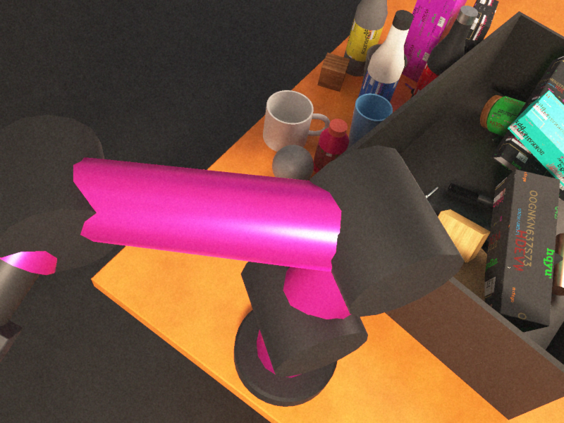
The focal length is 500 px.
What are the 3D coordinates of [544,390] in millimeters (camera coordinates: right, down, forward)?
(317, 216, 604)

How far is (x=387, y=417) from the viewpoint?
26.72 inches

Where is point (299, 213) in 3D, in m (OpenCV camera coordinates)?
(0.015, 0.002, 0.438)

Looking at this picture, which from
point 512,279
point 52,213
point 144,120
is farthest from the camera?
point 144,120

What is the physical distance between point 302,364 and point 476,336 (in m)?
0.25

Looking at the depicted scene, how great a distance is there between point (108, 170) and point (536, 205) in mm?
594

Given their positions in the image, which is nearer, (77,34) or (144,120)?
(144,120)

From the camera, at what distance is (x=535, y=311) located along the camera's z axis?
676 millimetres

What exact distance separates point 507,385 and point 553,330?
0.18 metres

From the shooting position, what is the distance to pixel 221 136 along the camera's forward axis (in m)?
1.81

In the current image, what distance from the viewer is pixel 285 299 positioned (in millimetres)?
520

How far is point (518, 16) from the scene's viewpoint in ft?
3.12

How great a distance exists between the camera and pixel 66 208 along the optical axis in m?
0.45

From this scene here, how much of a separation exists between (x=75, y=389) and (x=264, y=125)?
87.4cm

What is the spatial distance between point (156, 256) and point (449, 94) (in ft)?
1.98

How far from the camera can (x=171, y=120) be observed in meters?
1.83

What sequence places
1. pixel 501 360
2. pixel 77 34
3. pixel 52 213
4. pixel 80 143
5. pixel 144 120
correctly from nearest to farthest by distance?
pixel 52 213 → pixel 80 143 → pixel 501 360 → pixel 144 120 → pixel 77 34

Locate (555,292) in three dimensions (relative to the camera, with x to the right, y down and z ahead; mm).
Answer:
(441, 131, 805)

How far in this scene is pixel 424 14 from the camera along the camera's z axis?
961mm

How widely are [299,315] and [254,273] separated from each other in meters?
0.07

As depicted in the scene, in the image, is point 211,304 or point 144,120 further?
point 144,120

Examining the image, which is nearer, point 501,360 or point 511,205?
point 501,360

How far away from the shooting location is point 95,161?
488mm
